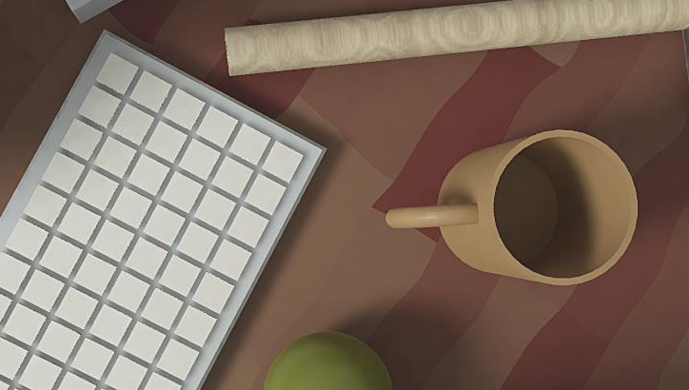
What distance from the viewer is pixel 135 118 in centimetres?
49.9

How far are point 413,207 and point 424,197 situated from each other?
0.08 m

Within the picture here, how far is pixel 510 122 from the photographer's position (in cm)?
54.1

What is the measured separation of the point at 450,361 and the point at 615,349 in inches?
3.63

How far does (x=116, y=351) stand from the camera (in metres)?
0.50

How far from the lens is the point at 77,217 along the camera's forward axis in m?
0.49

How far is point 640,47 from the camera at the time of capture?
0.55 m

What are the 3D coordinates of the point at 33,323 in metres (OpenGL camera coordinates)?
(-0.155, -0.065, -0.490)

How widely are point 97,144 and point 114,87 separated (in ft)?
0.10

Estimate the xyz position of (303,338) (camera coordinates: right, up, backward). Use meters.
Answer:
(-0.021, -0.071, -0.491)

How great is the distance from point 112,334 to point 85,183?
0.08 metres

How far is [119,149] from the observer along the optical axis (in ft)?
1.63

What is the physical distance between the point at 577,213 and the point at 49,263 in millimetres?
269

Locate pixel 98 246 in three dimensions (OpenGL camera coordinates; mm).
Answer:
(-124, -26, -495)

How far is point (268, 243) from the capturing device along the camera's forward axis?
509mm

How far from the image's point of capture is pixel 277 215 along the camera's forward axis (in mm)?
510

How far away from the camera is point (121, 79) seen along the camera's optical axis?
0.50 metres
